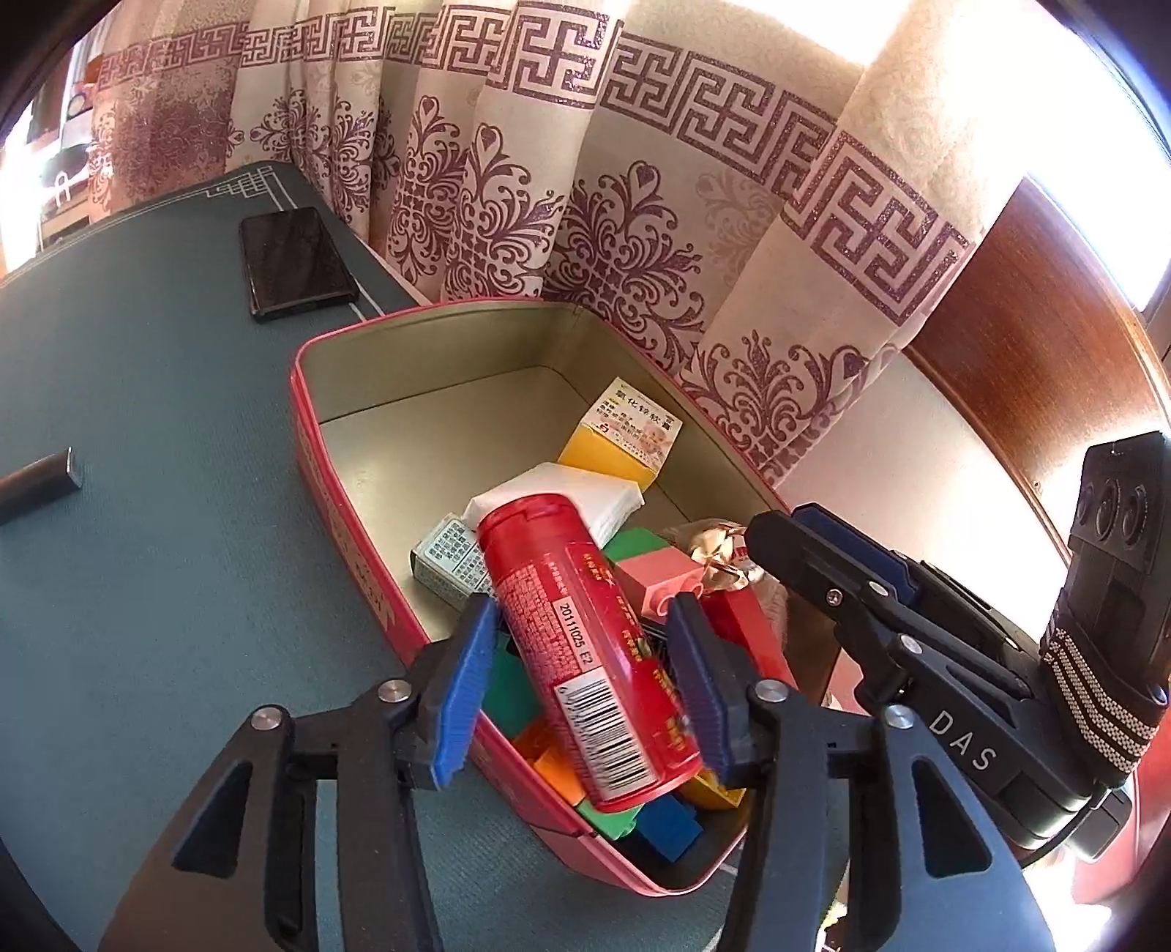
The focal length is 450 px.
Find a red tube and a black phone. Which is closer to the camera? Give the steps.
Red tube: at (607, 696), depth ~ 9.8 cm
Black phone: at (294, 269), depth ~ 24.8 cm
Compare the depths: 9.8 < 24.8
Closer to the camera: red tube
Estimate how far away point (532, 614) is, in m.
0.108
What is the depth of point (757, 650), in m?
0.158
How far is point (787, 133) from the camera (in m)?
0.131
